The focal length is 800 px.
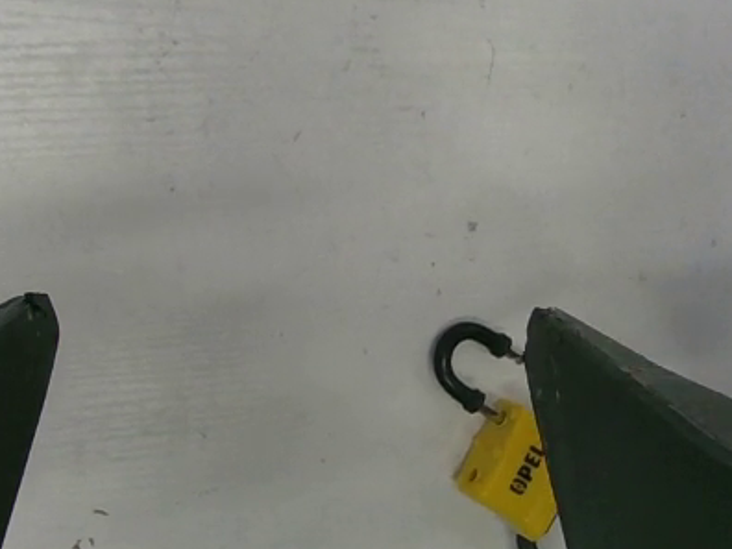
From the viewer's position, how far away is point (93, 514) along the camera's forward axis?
0.301 meters

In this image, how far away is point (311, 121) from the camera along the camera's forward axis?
0.310m

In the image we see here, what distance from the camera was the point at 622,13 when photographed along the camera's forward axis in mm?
357

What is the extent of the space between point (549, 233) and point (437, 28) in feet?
0.339

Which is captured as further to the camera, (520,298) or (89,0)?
(520,298)

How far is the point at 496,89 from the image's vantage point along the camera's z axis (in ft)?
1.112

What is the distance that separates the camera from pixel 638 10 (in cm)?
36.0

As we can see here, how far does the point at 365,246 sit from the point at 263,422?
8.1 cm

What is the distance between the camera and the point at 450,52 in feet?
1.077

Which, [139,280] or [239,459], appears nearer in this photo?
[139,280]

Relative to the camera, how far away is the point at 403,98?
32.3 cm

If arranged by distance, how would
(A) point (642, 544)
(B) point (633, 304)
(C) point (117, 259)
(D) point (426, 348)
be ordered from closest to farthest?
(A) point (642, 544) → (C) point (117, 259) → (D) point (426, 348) → (B) point (633, 304)

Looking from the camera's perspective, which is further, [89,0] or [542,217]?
[542,217]

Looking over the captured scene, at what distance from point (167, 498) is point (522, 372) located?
0.161 metres

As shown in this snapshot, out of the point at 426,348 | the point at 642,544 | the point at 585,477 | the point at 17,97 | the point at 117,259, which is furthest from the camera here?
the point at 426,348

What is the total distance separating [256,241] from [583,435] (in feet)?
0.673

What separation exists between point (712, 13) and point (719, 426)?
0.338 meters

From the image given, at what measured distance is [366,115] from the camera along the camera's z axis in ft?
1.045

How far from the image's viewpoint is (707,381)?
15.98 inches

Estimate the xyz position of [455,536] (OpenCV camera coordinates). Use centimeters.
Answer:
(3.9, 11.5, 36.3)

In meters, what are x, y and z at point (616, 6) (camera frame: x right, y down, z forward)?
(0.111, -0.119, 0.355)

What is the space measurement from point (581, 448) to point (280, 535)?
0.233 m

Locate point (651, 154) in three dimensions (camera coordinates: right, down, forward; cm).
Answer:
(13.1, -5.6, 37.4)
